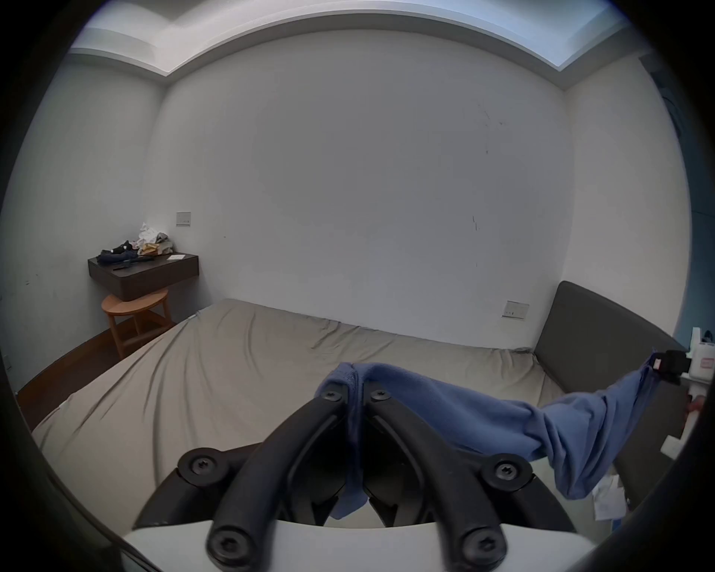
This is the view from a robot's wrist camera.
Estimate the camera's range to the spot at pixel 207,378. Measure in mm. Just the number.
573
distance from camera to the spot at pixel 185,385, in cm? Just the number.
50.6
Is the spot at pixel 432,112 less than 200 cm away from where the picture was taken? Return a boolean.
True
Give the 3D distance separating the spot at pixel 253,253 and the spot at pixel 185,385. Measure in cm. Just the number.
79.5
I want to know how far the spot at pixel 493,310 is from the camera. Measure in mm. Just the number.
1007
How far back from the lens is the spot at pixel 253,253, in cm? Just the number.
110.4
